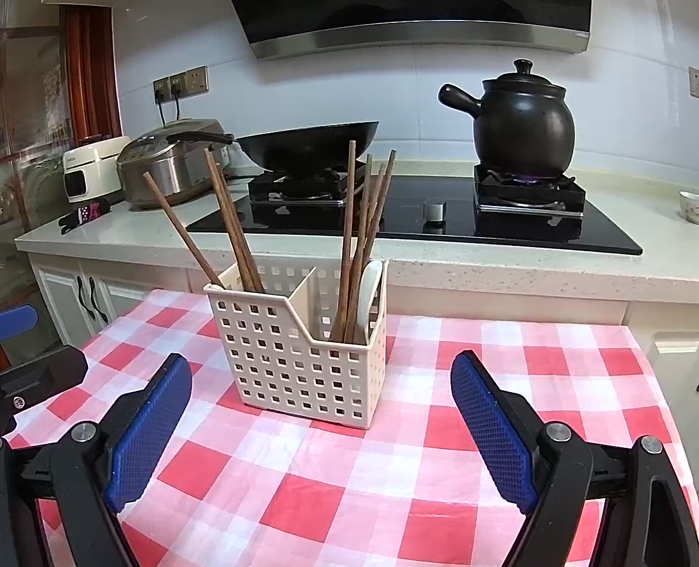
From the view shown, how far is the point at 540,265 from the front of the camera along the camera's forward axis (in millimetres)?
421

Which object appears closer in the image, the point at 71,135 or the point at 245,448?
the point at 245,448

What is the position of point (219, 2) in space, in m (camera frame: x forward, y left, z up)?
(0.863, 0.408, 0.916)

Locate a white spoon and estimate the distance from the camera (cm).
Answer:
[369, 286], 32.5 cm

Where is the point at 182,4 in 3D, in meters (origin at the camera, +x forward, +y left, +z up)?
(0.883, 0.563, 0.968)

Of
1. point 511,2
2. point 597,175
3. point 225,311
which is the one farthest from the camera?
point 597,175

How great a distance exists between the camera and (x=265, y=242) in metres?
0.550

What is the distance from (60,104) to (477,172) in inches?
60.98

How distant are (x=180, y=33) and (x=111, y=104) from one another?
0.434 m

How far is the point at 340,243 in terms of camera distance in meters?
0.523

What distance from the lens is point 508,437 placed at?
81mm

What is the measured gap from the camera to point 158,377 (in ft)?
0.319

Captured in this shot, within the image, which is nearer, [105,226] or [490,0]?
[490,0]

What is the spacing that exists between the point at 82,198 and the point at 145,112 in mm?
444

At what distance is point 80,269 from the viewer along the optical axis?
73.7cm

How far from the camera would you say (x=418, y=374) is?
403 mm

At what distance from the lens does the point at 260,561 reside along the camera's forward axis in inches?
8.23

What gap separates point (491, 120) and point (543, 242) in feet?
0.838
